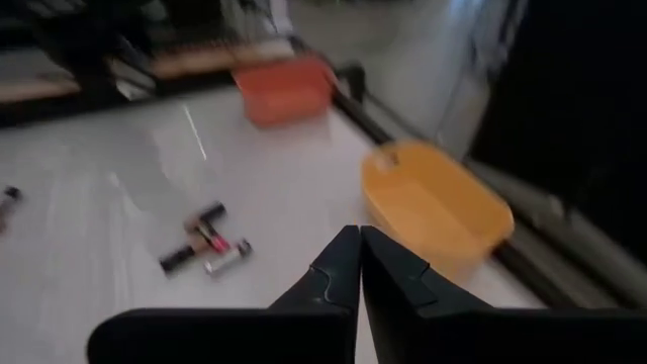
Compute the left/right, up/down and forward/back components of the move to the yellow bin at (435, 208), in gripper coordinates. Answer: 0.120 m to the right; 0.111 m down; 0.263 m forward.
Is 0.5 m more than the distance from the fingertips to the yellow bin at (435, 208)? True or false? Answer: True.
